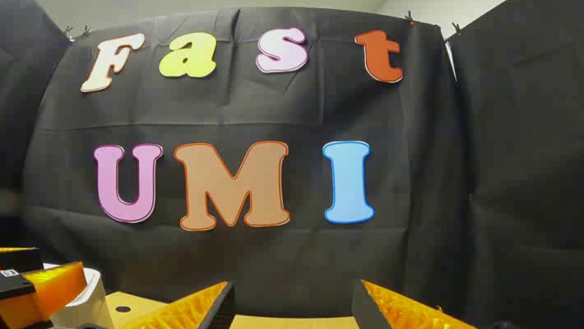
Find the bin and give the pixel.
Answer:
[86,304]

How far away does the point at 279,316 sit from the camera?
0.755 m

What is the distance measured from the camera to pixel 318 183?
831 millimetres

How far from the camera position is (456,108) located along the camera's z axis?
890mm

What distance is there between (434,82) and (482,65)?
22.4cm

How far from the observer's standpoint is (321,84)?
0.895 meters

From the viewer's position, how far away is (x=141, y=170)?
801 millimetres

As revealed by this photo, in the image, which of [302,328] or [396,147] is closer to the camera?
[302,328]

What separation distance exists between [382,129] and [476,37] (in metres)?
0.633

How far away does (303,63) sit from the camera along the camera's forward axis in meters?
0.915

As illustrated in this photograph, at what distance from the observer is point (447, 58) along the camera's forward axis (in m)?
0.943

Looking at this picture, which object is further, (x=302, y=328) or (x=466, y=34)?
(x=466, y=34)

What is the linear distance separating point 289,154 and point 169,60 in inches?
24.40

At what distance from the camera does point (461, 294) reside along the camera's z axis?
2.486 ft

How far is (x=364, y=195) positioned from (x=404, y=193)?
5.28 inches

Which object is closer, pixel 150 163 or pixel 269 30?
pixel 150 163

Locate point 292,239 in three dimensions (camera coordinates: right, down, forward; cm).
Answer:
(0.2, 25.9, 80.1)

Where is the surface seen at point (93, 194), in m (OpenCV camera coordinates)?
(-0.686, 0.101, 0.747)
